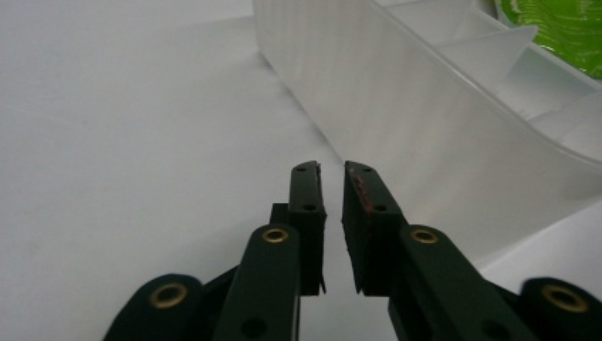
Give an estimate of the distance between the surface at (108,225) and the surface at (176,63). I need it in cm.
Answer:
13.0 centimeters
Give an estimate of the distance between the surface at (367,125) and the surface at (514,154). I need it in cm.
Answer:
7.9 centimeters
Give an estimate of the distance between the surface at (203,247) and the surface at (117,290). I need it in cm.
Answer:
3.7 centimeters
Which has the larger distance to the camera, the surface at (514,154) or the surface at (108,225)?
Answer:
the surface at (108,225)
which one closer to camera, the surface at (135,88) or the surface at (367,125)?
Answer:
the surface at (367,125)
